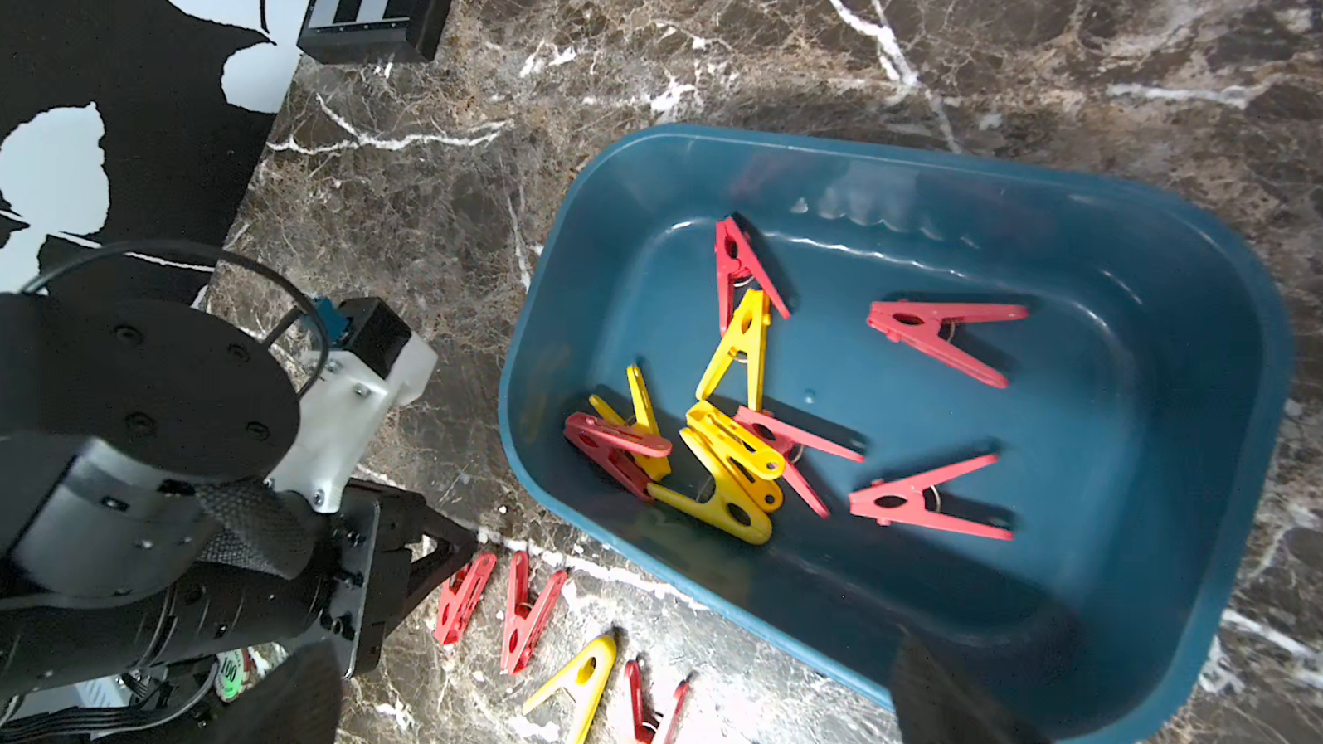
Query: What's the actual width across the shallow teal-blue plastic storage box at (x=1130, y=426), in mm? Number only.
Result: 165
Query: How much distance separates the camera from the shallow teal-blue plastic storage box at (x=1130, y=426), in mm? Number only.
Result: 203
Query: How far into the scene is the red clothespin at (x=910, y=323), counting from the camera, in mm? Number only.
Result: 242
